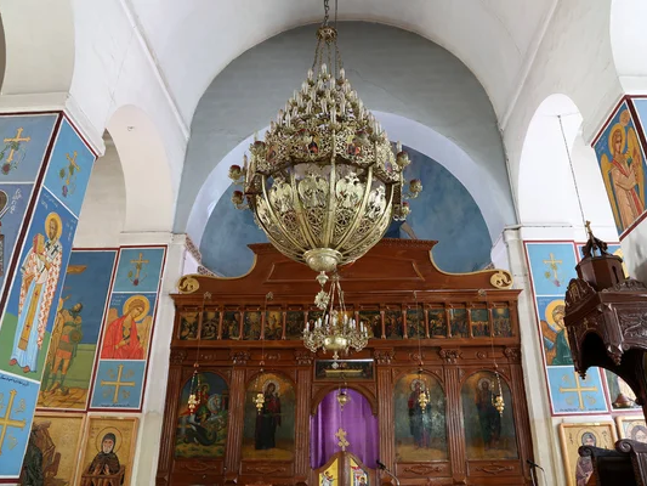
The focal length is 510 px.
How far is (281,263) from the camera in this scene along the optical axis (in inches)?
320

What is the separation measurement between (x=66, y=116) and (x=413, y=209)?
8.00 meters

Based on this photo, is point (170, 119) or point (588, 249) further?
point (170, 119)

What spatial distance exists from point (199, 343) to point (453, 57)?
261 inches

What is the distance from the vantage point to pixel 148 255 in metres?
7.99

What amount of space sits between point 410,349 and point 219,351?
288 cm

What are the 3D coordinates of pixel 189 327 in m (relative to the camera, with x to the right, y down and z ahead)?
(-2.03, 1.29, 7.80)

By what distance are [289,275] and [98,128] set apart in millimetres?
3598

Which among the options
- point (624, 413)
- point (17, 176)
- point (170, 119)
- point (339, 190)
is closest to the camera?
point (339, 190)

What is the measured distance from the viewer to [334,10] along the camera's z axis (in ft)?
30.3

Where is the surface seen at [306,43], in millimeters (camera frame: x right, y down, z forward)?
(-316, -3712, 9488)

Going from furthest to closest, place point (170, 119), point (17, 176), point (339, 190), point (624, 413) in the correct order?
point (170, 119) > point (624, 413) > point (17, 176) > point (339, 190)

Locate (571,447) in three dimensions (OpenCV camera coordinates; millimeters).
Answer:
(3235, 2672, 6630)

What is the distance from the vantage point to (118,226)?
8882 mm

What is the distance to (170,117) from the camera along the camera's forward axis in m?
8.07

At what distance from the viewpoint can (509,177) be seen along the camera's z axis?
8.24 meters

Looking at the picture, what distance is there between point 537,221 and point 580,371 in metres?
3.48

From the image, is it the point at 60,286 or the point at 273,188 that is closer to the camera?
the point at 273,188

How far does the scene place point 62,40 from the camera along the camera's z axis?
500 cm

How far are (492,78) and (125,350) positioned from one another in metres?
7.22

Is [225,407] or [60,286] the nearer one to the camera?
[60,286]

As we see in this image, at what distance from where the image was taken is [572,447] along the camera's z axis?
663 cm

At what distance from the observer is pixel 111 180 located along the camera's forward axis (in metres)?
9.31
